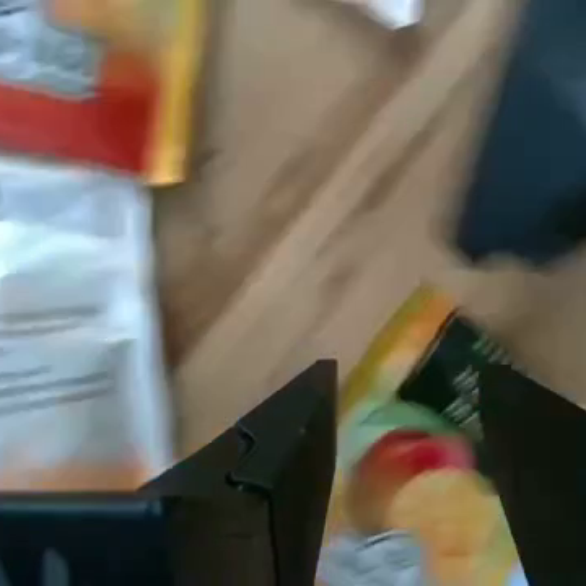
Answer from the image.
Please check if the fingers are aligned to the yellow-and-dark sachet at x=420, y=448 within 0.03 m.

Yes.

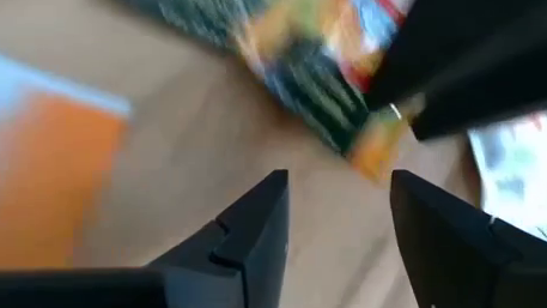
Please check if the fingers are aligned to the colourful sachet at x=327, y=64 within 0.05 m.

Yes.

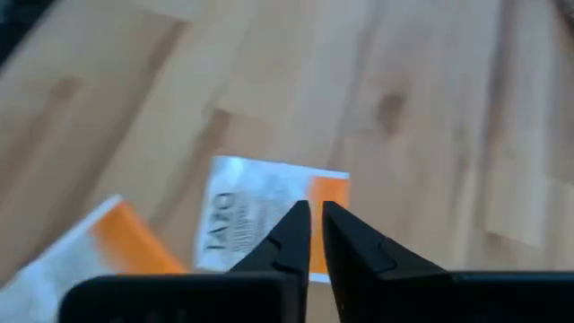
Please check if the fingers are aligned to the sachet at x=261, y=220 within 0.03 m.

No.

